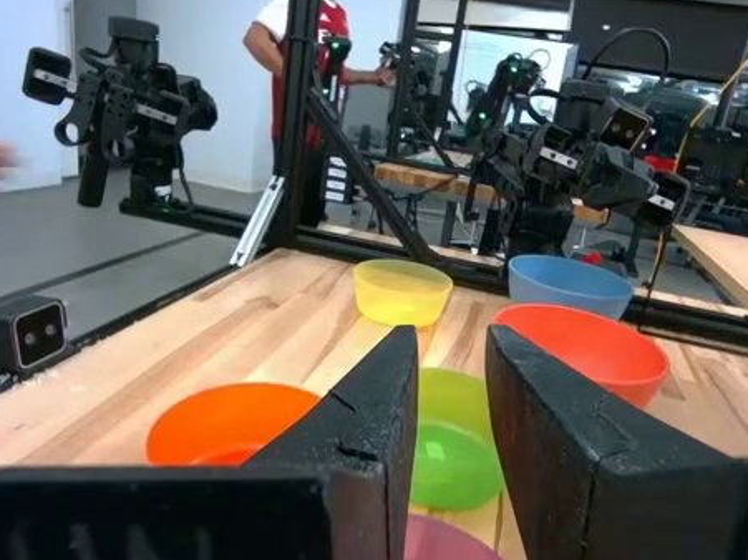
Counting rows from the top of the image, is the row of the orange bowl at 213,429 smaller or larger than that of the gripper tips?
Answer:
Larger
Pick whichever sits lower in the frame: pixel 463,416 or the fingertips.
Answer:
Pixel 463,416
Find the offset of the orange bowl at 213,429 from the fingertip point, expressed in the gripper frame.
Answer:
Left 14.0 cm, then down 17.1 cm, then forward 19.7 cm
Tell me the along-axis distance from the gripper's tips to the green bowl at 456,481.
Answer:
19.9 cm
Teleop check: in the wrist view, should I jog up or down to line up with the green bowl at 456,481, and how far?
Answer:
Down 21.5 cm
